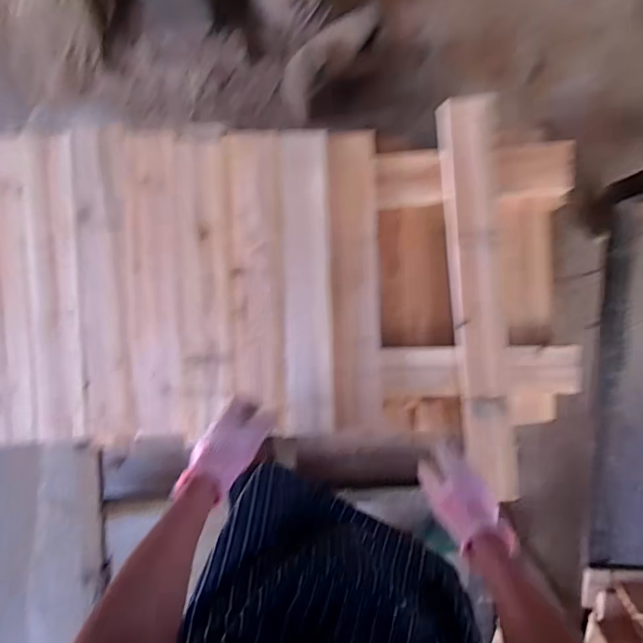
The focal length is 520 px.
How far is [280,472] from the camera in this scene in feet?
2.690

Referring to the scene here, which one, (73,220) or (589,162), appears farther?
(589,162)

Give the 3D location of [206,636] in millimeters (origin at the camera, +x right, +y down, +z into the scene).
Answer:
(-125, 342, 564)

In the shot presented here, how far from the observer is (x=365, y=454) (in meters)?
1.265

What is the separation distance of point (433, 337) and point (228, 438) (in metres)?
0.444

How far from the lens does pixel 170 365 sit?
844 millimetres

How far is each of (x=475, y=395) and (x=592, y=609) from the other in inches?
23.64

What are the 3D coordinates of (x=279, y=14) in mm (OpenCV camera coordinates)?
(-91, -673, 1138)

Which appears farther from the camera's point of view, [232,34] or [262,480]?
[232,34]

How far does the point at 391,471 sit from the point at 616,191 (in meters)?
0.797

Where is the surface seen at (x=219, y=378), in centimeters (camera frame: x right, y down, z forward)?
(-16.7, 9.3, 84.9)

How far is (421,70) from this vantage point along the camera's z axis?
1.298m

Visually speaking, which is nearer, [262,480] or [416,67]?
[262,480]

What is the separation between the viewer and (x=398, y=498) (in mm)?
1257

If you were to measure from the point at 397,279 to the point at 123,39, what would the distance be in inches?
34.25

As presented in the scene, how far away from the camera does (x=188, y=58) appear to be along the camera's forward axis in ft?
4.065

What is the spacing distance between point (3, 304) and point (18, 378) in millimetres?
118

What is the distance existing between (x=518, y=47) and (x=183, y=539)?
1.370 metres

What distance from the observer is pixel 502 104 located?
135.7 cm

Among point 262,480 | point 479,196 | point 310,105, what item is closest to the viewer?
point 262,480

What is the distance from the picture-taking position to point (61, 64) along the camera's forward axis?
47.01 inches

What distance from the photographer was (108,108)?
4.143 feet

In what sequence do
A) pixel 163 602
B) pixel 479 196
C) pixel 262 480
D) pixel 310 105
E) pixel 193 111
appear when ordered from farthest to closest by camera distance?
pixel 193 111
pixel 310 105
pixel 479 196
pixel 262 480
pixel 163 602
